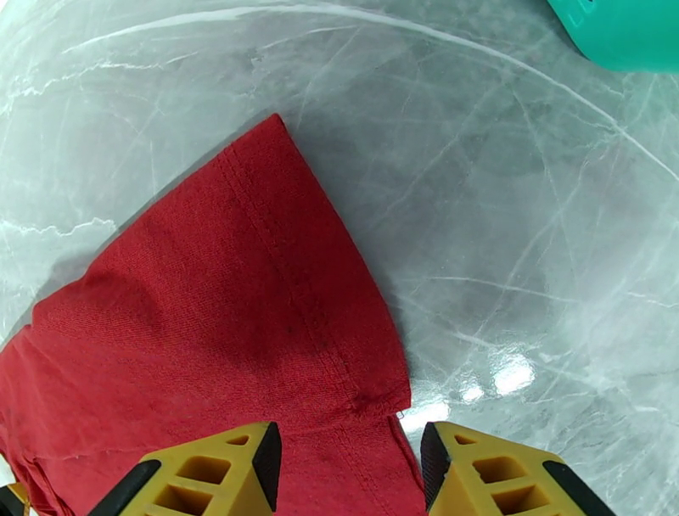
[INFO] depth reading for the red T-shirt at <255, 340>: 122 millimetres.
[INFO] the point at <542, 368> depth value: 114 millimetres.
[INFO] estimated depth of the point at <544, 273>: 108 millimetres.
